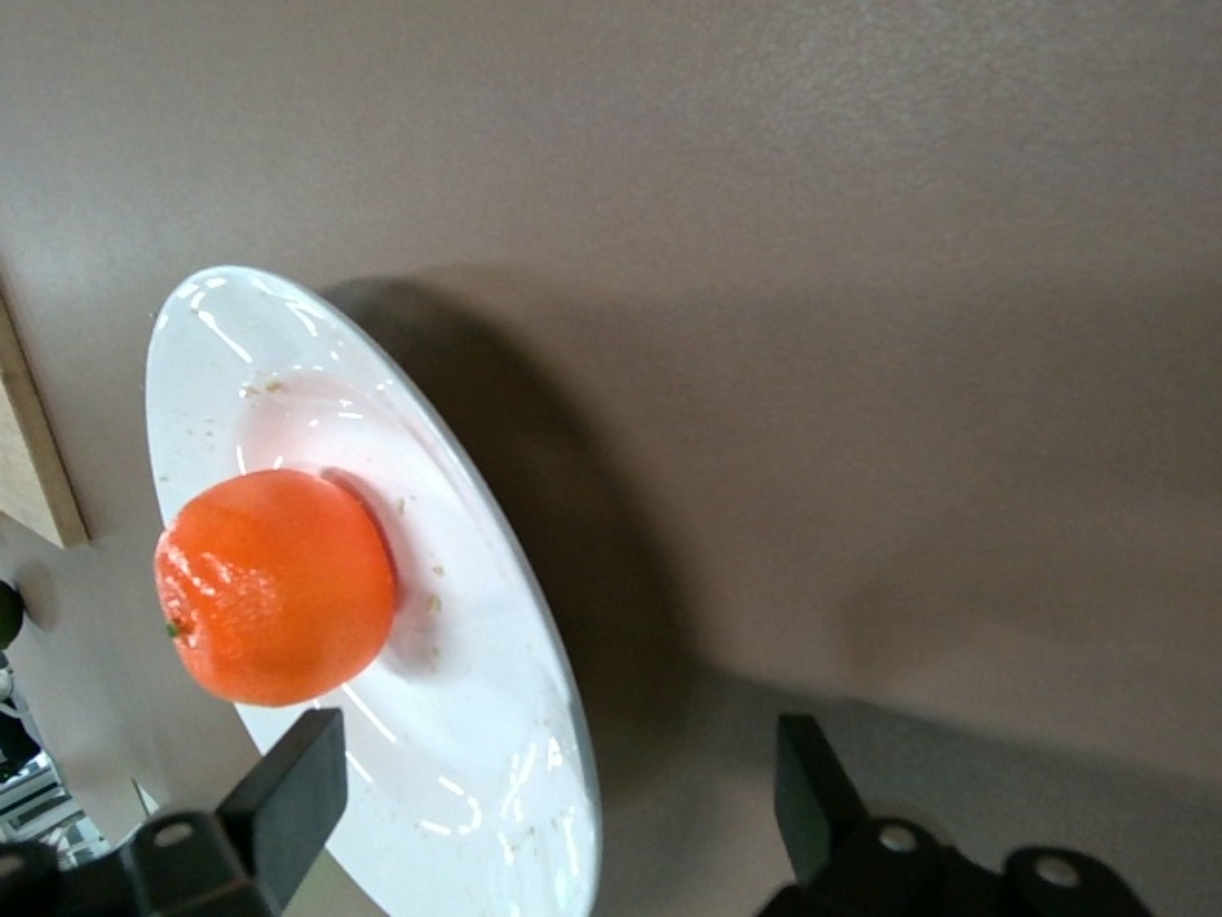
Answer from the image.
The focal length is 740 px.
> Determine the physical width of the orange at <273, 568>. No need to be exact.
about 0.06 m
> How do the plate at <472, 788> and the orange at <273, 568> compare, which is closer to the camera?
the orange
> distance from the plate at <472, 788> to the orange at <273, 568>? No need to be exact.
about 0.09 m
